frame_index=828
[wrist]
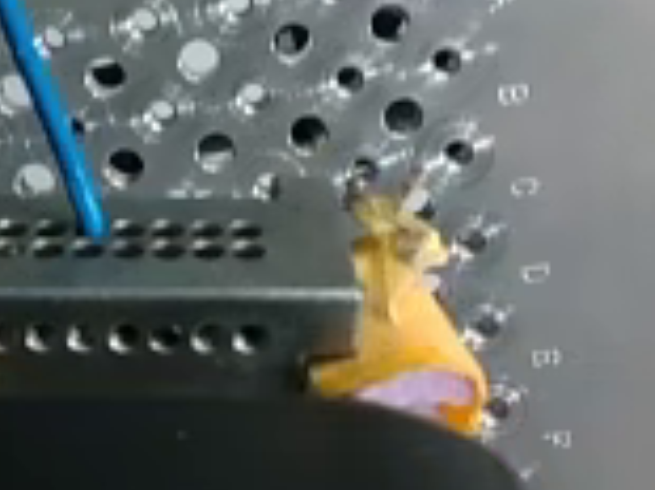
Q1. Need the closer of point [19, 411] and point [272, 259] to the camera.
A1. Point [19, 411] is closer.

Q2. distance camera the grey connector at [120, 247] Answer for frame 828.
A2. Approximately 12.3 cm.

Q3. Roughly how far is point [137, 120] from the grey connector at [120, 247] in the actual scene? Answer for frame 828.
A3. Looks like 14.9 cm.

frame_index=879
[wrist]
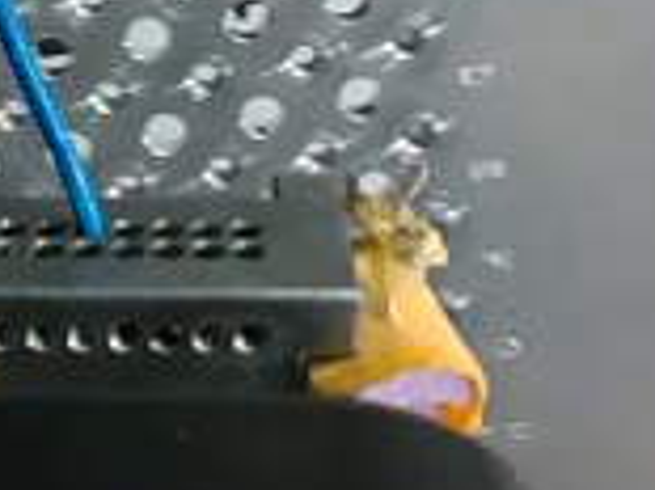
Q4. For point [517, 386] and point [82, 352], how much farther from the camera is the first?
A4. Roughly 16.7 cm farther from the camera.

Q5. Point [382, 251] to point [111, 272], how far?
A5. roughly 2.9 cm

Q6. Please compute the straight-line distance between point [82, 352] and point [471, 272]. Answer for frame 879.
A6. That's roughly 16.5 cm.

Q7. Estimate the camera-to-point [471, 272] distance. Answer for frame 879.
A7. 27.5 cm, roughly.

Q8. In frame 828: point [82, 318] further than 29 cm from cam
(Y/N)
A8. N.

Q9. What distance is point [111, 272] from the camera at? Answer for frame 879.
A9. The depth is 11.9 cm.

